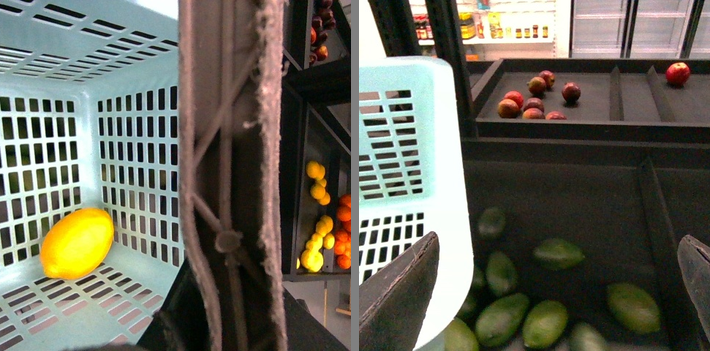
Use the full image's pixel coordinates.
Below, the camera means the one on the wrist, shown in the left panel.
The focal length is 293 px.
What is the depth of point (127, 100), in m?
0.302
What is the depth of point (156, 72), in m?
0.263
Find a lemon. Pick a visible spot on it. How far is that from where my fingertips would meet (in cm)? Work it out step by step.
Where the fingertips would meet: at (217, 232), depth: about 10.2 cm
Lemon: at (77, 244), depth: about 30.0 cm
Ahead = object depth - fingertip depth = 30.0 - 10.2 = 19.8 cm
Right of the fingertips: about -12.4 cm
Down from the fingertips: about 4.8 cm
Total distance = sqrt(ahead^2 + right^2 + down^2) = sqrt(19.8^2 + (-12.4)^2 + 4.8^2) = 23.9 cm
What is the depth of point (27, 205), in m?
0.301
